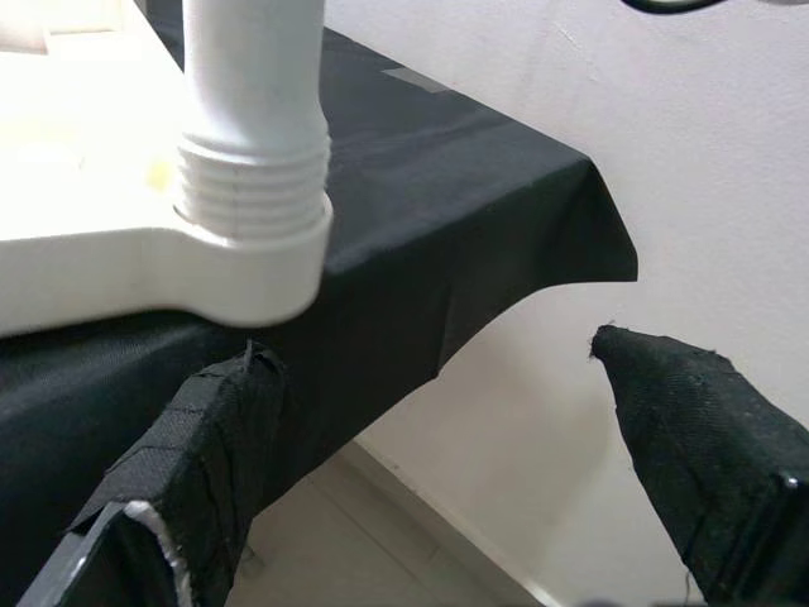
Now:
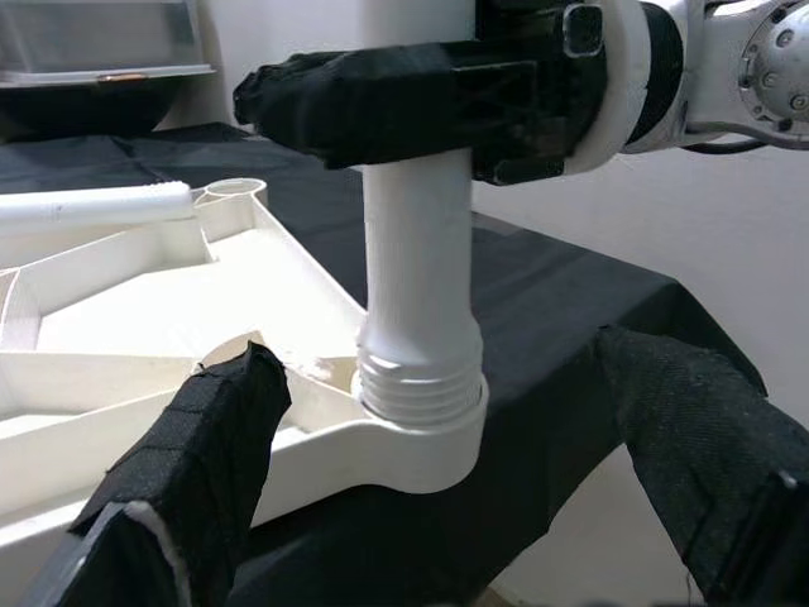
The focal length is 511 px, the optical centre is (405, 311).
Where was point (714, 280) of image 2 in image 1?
[622, 167]
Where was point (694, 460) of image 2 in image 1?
on the gripper
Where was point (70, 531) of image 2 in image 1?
on the gripper
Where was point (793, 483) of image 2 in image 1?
on the gripper
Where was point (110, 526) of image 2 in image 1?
on the gripper
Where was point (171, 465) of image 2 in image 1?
on the gripper
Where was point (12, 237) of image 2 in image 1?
out of view
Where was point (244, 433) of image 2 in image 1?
on the gripper
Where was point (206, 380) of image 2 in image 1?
on the gripper
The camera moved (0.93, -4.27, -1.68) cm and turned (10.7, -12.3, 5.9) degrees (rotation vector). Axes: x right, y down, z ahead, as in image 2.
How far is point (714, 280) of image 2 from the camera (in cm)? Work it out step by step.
In image 1: (622, 167)
Lens distortion: small
With the camera's turn undone = (622, 167) rotated by (-10.7, 12.3, -5.9) degrees = (741, 226)
Disparity in y = 226 - 280 = -54 px
Pixels from centre = 226 - 311 = -85 px
Depth = (focal length * move down - pixels from centre * move ahead) / disparity = (511 * (-4.27) - (-85) * (-1.68)) / (-54) = (-2181.97 - 142.8) / (-54) = -2324.77 / (-54) = 43.1 cm
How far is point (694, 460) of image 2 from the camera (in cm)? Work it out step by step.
In image 1: it moves with the camera, so can't triangulate
Estimated depth ~ 7.3 cm
